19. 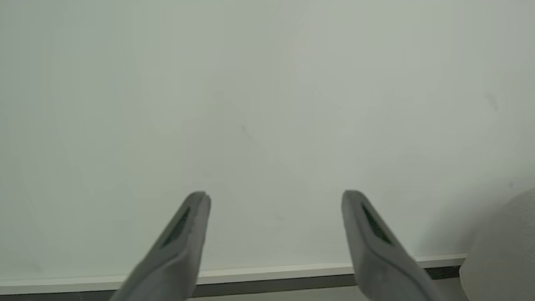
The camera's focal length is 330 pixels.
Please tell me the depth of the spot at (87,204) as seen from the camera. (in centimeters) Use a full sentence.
In camera coordinates, the spot at (87,204) has a depth of 54.3 cm.
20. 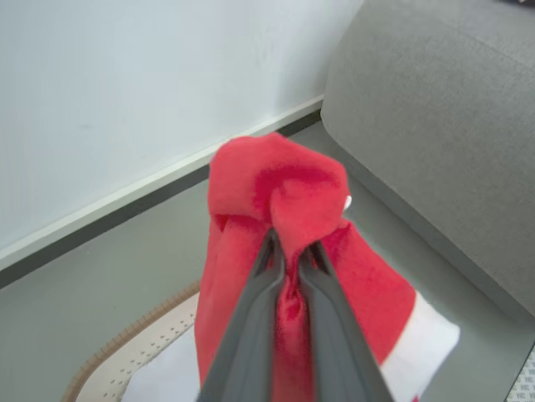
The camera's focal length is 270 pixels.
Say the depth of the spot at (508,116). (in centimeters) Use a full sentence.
The camera sees the spot at (508,116) at a depth of 26.6 cm.
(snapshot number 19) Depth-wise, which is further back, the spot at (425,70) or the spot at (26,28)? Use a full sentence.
Between the spot at (425,70) and the spot at (26,28), the one lying at greater depth is the spot at (425,70).
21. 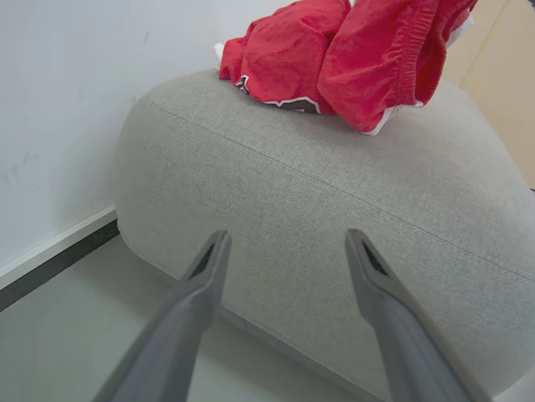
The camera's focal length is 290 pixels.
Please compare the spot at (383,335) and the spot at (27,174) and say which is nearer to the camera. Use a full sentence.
The nearer to the camera, of the spot at (383,335) and the spot at (27,174), is the spot at (383,335).
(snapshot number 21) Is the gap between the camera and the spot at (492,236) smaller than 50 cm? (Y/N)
Y
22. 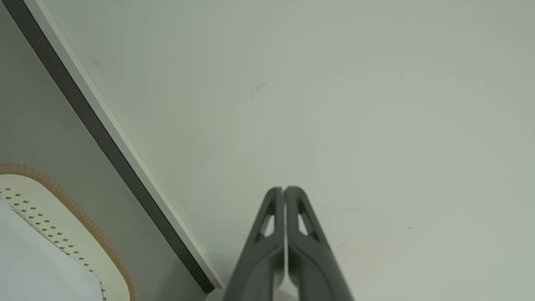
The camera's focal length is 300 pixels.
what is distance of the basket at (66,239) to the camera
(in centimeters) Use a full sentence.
The distance from the camera to the basket at (66,239) is 42.8 cm.
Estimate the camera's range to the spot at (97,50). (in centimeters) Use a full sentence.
From the viewpoint of this photo, the spot at (97,50) is 56.0 cm away.
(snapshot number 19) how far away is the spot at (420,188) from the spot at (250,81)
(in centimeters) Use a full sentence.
The direct distance between the spot at (250,81) and the spot at (420,188) works out to 39.4 cm.
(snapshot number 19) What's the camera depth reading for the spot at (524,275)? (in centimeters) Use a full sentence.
By my estimate, the spot at (524,275) is 47.3 cm from the camera.
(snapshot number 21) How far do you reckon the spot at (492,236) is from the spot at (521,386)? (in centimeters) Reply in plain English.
Straight-line distance, the spot at (492,236) to the spot at (521,386): 51.3 cm.
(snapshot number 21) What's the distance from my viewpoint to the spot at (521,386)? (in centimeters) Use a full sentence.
The depth of the spot at (521,386) is 50.4 cm.
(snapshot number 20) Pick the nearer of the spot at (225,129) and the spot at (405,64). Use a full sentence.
In the comparison between the spot at (225,129) and the spot at (405,64), the closer to the camera is the spot at (405,64).
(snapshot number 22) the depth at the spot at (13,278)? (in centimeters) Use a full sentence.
Seen from the camera, the spot at (13,278) lies at a depth of 37.7 cm.
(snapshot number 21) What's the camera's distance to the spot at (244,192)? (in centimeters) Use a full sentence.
The camera depth at the spot at (244,192) is 30.0 cm.
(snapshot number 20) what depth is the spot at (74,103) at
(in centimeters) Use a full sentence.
By my estimate, the spot at (74,103) is 34.6 cm from the camera.
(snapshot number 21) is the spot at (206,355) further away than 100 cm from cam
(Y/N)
N
